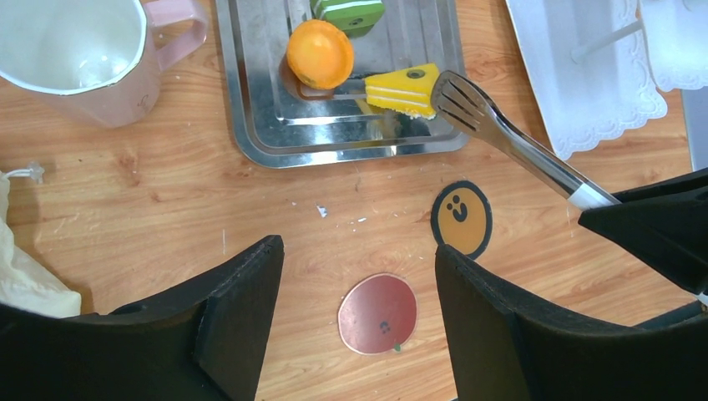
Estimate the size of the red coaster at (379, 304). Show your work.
Physical span ≈ 8.0 cm
Edges: (377, 274), (377, 353)
Span in the image = 353 - 274 = 79 px
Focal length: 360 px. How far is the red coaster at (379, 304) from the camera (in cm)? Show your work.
Distance from the camera = focal length * physical span / span in the image = 360 * 8.0 / 79 = 36.5 cm
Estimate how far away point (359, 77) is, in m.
0.373
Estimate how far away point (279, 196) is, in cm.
33.6
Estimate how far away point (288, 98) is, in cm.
34.4
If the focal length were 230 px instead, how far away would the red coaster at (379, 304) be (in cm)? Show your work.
Distance from the camera = focal length * physical span / span in the image = 230 * 8.0 / 79 = 23.3 cm
